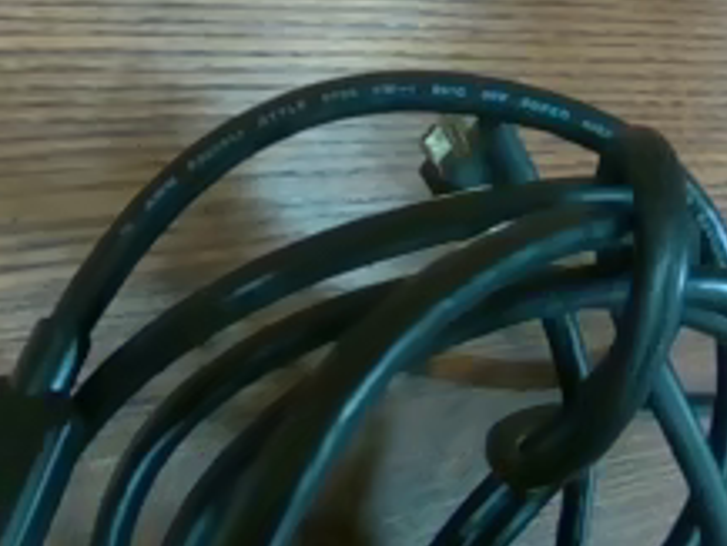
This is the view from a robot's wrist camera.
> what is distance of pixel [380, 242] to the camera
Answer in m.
0.141 m
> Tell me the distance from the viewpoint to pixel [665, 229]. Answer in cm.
13.3 cm
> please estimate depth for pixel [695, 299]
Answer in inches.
5.9 in
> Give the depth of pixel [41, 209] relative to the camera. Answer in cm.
17.1 cm
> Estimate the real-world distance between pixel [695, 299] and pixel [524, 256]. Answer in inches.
1.3 in
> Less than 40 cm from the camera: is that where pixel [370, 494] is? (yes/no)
Yes
